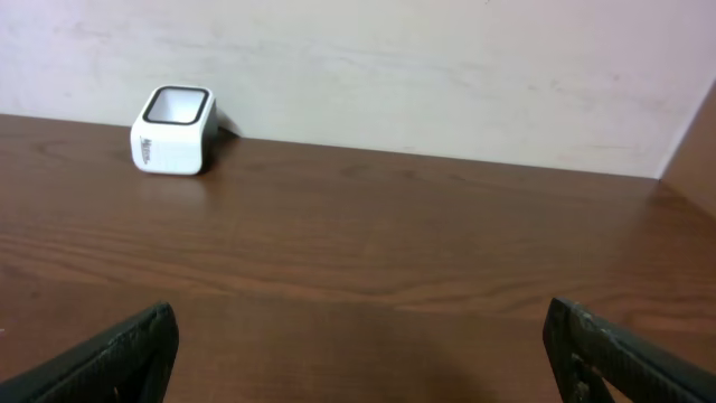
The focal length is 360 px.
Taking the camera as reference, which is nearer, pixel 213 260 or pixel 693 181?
pixel 213 260

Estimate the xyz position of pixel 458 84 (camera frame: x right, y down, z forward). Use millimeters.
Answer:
(160, -179, 562)

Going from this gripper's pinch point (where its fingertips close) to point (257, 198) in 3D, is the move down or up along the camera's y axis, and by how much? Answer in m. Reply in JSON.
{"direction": "up", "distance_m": 0.036}

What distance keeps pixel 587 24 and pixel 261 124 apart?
514 mm

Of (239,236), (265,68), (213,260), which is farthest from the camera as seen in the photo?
(265,68)

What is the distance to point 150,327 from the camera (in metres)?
0.084

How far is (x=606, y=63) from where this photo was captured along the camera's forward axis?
544 millimetres

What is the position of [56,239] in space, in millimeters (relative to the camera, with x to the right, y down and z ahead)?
(-291, 38, 351)

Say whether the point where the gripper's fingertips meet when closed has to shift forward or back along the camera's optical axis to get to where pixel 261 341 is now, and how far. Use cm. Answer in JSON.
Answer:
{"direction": "forward", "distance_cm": 18.2}

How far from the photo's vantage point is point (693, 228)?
501 mm

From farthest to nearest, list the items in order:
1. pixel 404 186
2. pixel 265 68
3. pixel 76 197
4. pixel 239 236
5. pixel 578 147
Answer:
pixel 578 147
pixel 265 68
pixel 404 186
pixel 76 197
pixel 239 236

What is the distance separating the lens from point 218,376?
0.250 meters

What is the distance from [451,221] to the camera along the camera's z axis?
45.1 centimetres

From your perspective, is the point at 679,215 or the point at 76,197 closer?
the point at 76,197

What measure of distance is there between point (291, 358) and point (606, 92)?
60.7 cm

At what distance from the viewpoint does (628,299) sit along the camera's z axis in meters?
0.361

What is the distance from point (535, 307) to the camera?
13.29 inches

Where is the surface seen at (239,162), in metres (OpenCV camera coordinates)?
(-0.167, -0.054, 0.527)

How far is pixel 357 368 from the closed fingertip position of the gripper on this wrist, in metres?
0.193

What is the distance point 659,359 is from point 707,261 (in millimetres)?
530

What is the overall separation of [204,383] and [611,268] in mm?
424

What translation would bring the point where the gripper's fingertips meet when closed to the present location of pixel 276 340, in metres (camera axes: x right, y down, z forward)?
(-0.060, 0.074, 0.185)

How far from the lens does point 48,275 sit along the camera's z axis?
31.0cm

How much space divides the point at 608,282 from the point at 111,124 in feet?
2.423

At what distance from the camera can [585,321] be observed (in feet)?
0.257

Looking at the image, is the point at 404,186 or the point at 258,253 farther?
the point at 404,186

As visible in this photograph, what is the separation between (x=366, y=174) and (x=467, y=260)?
0.208 metres
